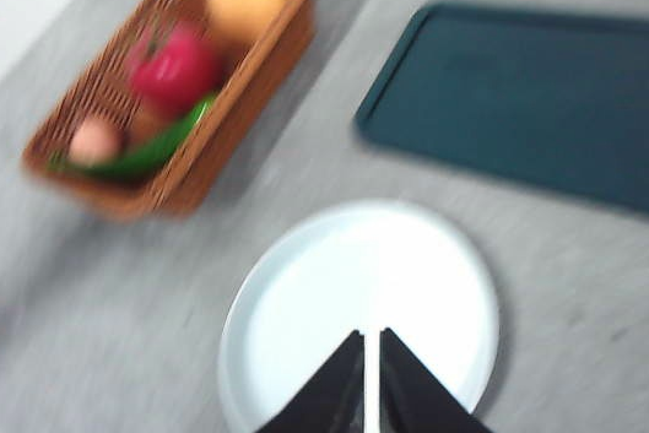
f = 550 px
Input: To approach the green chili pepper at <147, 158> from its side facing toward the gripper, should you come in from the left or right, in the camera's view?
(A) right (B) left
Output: A
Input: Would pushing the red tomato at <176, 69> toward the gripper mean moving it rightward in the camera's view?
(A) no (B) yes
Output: B
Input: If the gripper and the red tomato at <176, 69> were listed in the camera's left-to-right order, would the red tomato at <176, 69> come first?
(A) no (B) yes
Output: B
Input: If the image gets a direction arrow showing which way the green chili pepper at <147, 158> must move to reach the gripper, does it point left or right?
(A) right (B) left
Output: A
